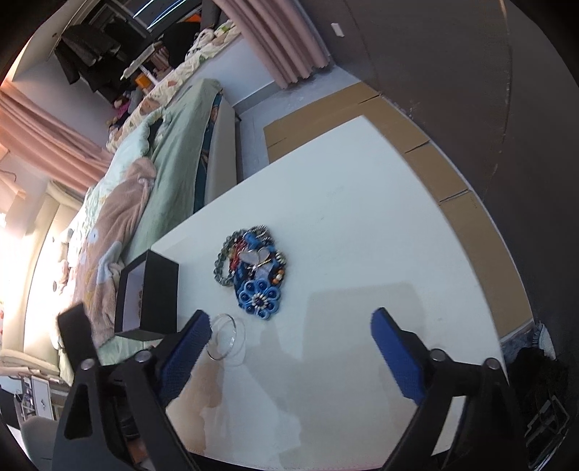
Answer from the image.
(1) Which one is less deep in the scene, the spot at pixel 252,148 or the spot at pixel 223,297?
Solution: the spot at pixel 223,297
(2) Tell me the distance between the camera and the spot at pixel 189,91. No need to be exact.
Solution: 106 centimetres
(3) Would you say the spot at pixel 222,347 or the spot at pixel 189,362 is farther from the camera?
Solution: the spot at pixel 222,347
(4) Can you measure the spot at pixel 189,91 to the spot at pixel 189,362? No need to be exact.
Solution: 156 centimetres
